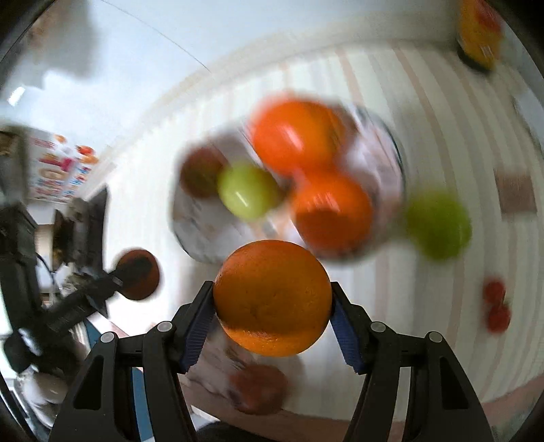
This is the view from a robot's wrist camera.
How far back from the lens is point (360, 99)? 17.6 centimetres
In three-dimensional space, how far apart are point (371, 172) and point (287, 170)? 7.4 centimetres
Camera distance of point (287, 170)? 15.1 centimetres
How far back from the lens is point (279, 90)? 22.3 centimetres
